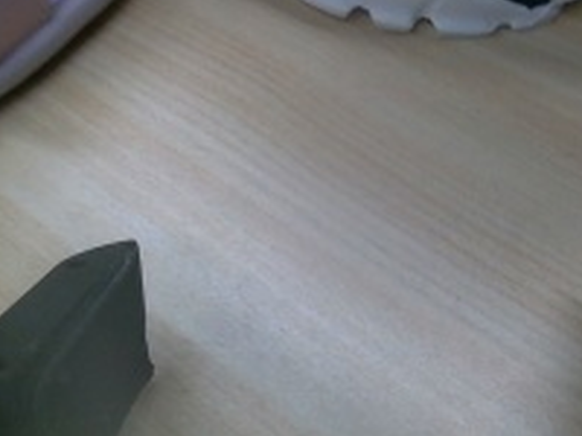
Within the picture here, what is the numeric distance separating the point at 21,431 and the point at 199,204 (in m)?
0.07

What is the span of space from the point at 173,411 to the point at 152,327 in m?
0.01

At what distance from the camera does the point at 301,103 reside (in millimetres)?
131

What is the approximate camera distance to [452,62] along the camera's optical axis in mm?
135

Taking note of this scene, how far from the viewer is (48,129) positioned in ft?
0.43

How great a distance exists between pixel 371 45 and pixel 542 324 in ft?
0.23

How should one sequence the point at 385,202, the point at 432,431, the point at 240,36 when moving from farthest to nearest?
the point at 240,36
the point at 385,202
the point at 432,431

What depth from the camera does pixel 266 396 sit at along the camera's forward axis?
102 mm

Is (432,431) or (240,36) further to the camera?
(240,36)

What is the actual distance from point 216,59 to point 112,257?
6.7 cm

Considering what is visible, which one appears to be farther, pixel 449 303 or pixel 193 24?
pixel 193 24

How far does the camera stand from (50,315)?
2.79 inches

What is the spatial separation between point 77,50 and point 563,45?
4.17 inches

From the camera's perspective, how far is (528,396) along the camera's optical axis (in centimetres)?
9.9

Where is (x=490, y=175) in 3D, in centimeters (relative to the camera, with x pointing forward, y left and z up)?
(12.0, -3.8, 0.8)

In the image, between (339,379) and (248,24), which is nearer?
(339,379)

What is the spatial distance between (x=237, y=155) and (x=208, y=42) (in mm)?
31

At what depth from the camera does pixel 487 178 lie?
120 mm

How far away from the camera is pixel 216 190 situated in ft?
0.40

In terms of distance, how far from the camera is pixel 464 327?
0.347 feet

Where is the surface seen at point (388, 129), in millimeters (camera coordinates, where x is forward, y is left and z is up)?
(127, -20, 18)

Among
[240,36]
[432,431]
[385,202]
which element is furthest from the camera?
[240,36]

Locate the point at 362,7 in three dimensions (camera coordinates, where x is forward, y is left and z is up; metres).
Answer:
(0.138, -0.016, 0.046)
